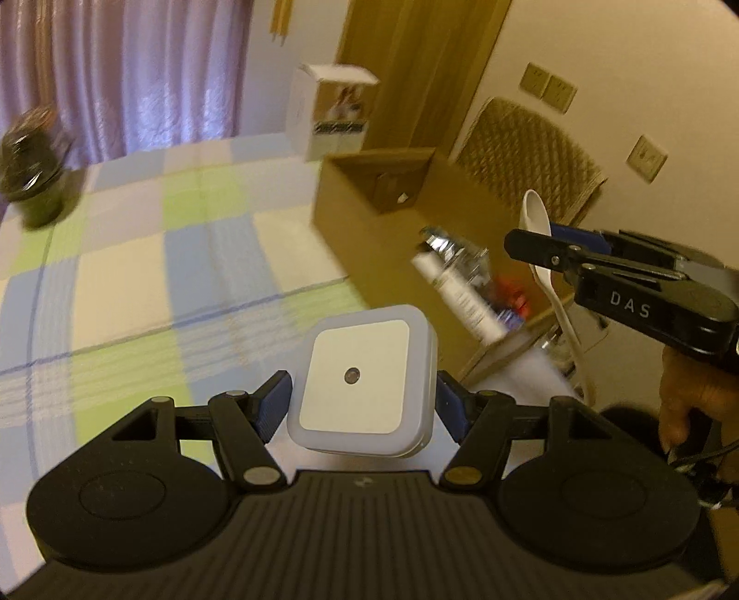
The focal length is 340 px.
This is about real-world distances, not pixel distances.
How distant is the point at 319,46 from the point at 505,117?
537mm

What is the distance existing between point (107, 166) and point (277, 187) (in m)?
0.381

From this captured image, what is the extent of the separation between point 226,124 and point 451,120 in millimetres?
1054

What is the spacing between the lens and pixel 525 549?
0.039m

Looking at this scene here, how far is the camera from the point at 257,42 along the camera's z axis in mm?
1003

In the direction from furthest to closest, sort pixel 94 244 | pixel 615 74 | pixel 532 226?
1. pixel 615 74
2. pixel 94 244
3. pixel 532 226

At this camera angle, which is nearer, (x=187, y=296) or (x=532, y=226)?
(x=532, y=226)

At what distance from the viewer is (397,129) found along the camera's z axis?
2.978 feet

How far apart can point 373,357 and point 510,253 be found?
4.65 inches

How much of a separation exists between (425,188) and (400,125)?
0.427m

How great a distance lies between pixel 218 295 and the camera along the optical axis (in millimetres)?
414

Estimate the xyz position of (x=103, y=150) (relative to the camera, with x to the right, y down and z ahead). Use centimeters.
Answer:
(-114.8, -63.7, 109.7)

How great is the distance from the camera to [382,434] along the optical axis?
11.6 centimetres

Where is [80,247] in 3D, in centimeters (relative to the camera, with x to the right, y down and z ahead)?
(-43.6, -7.3, 39.5)

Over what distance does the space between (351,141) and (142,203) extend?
0.431 metres

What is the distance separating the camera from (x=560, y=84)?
0.687 metres

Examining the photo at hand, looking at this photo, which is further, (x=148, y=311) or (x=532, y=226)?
(x=148, y=311)

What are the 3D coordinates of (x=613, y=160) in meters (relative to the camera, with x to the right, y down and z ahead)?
(0.625, -0.334, 0.647)

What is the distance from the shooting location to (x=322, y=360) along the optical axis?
0.146 metres

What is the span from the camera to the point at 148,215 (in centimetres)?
47.0

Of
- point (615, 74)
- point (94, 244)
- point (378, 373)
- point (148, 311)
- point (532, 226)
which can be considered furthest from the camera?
point (615, 74)

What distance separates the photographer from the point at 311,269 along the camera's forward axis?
0.480 m

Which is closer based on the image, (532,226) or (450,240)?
(532,226)
